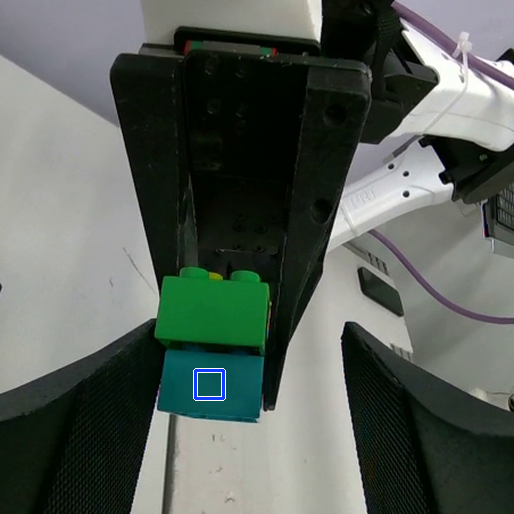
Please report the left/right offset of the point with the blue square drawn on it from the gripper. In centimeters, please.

Left: 1.1 centimeters.

